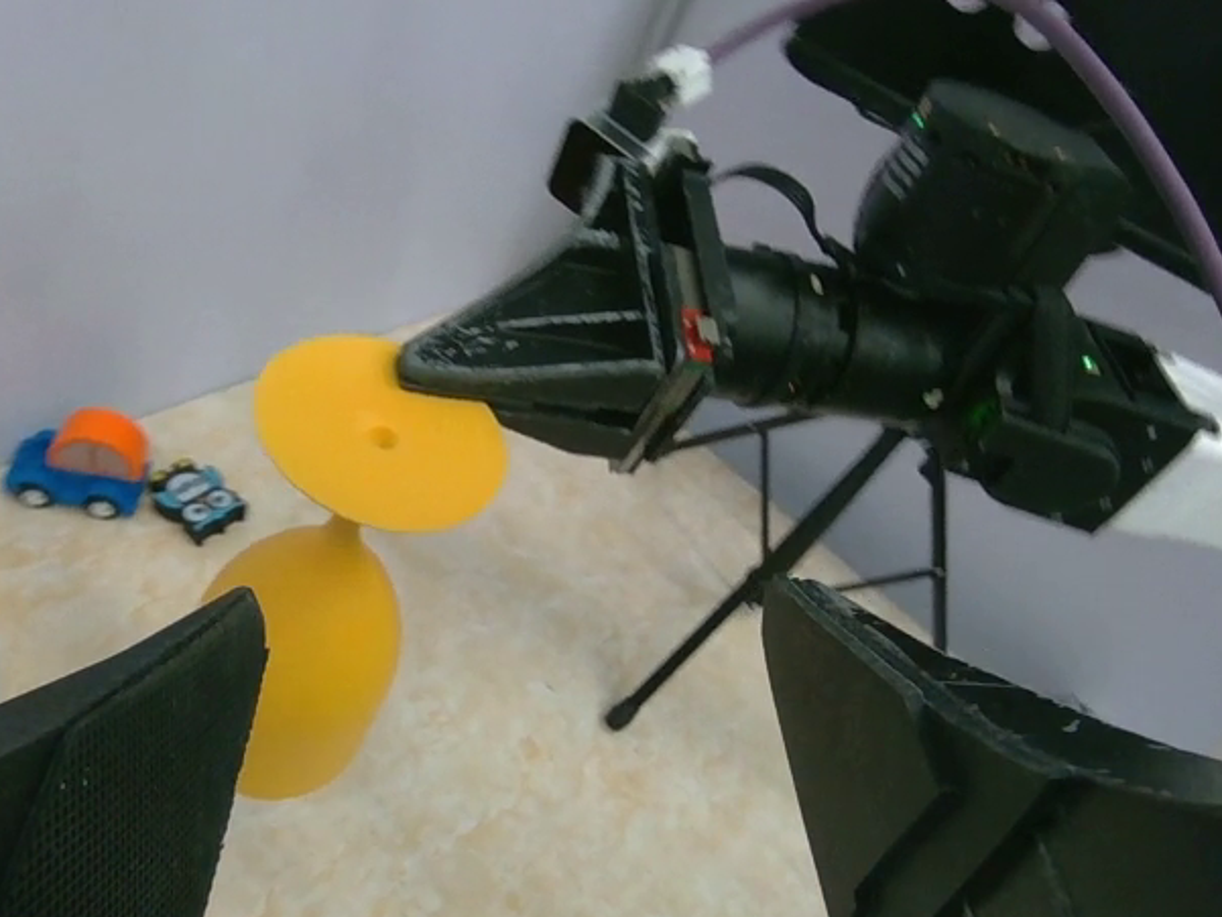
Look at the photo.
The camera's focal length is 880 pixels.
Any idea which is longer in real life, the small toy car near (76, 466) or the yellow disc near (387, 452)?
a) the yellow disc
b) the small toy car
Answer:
b
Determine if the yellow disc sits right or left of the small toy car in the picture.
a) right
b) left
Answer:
a
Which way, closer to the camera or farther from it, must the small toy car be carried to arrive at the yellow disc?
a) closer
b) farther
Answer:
a
